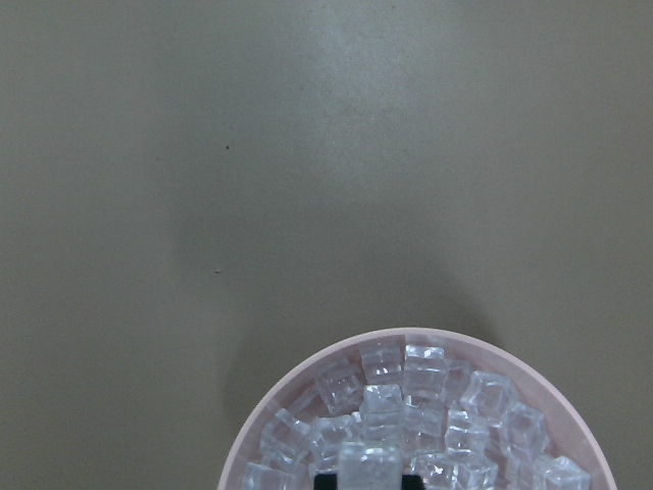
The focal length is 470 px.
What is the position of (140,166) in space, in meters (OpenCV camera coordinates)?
(-0.144, -0.059, 0.363)

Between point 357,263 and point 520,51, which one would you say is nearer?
point 357,263

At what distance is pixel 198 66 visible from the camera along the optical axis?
0.38 m

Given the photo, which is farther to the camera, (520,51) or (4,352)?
(520,51)

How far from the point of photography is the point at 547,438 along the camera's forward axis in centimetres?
26.3

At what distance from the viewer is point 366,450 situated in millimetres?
149

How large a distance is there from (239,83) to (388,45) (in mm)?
122

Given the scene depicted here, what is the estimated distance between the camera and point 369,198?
35.5 centimetres

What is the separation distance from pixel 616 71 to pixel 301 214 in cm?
26.9

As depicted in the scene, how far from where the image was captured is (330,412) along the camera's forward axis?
28.1 cm

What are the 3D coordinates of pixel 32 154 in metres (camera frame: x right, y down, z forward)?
(-0.231, -0.069, 0.367)

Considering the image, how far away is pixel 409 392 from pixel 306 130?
8.15 inches

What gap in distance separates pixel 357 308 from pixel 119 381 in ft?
0.59

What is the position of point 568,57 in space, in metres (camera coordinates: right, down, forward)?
(0.188, -0.145, 0.368)

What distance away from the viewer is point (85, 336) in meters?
0.34

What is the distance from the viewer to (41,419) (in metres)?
0.34

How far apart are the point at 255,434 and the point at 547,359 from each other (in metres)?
0.21

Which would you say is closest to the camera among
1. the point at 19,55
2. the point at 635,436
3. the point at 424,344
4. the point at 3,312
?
the point at 424,344

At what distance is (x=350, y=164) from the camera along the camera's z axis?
35.9cm

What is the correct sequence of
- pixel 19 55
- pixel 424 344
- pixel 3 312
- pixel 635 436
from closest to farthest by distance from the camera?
pixel 424 344 → pixel 635 436 → pixel 3 312 → pixel 19 55

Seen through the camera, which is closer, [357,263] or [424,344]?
[424,344]

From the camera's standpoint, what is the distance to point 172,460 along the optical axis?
0.33 metres

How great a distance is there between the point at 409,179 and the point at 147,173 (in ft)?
0.66
